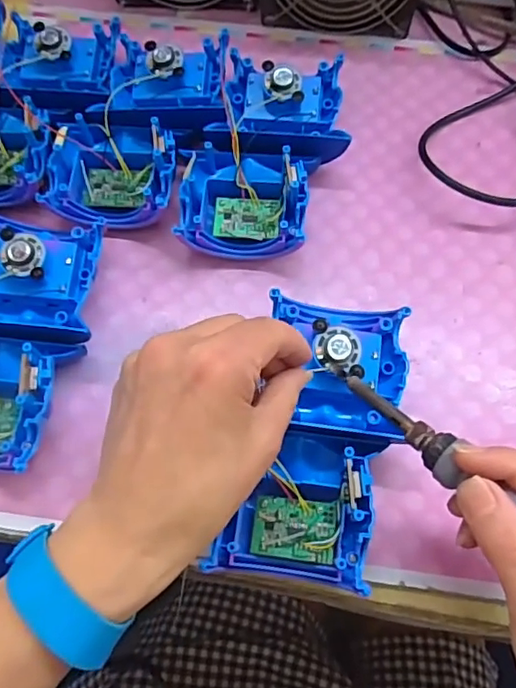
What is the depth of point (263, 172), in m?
0.364
